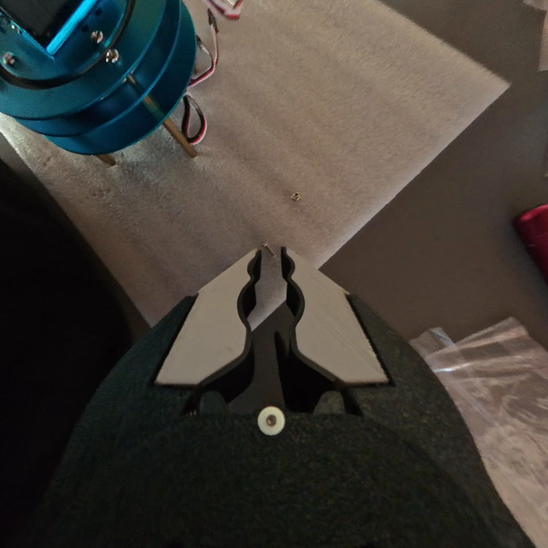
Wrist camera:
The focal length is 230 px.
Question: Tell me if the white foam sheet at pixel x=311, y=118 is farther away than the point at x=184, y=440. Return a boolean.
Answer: True

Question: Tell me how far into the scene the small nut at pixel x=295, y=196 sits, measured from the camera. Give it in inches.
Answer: About 6.3 inches.

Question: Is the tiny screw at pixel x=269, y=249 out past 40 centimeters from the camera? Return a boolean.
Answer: False

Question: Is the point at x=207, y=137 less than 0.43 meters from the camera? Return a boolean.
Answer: True

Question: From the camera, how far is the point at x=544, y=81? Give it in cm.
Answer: About 14.3 centimeters.

